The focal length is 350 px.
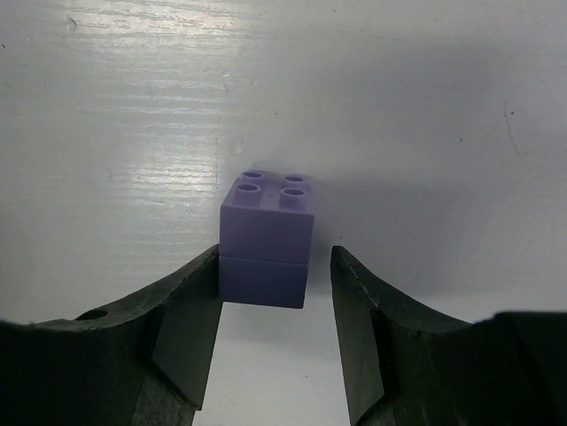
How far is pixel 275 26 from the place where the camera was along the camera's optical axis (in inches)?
4.76

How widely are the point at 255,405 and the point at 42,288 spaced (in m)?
0.124

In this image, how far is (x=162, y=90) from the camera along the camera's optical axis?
0.426 feet

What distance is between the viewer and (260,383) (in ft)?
0.606

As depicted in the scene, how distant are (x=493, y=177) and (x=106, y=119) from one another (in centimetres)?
15.6

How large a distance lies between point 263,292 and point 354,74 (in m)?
0.086

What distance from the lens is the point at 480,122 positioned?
0.433 ft

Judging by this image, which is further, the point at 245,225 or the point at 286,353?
the point at 286,353

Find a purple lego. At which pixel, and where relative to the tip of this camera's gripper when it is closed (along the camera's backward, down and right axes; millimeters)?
[266, 232], offset (32, -11, -3)

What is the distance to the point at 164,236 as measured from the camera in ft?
0.501

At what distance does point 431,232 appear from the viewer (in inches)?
5.89

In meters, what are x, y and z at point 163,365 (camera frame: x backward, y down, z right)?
(-0.079, 0.035, -0.029)

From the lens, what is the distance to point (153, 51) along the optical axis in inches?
4.91

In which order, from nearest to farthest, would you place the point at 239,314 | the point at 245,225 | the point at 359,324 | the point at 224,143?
the point at 359,324, the point at 245,225, the point at 224,143, the point at 239,314

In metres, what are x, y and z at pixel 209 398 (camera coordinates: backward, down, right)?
(-0.190, 0.103, -0.044)

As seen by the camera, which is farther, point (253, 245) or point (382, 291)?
point (253, 245)

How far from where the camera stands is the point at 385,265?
0.156 meters

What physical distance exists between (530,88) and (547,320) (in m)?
0.126
